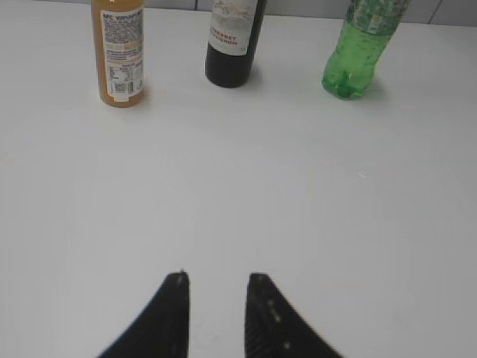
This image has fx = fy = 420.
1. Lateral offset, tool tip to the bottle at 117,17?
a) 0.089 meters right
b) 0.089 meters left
b
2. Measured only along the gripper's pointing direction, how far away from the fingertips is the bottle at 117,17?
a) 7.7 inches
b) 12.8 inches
b
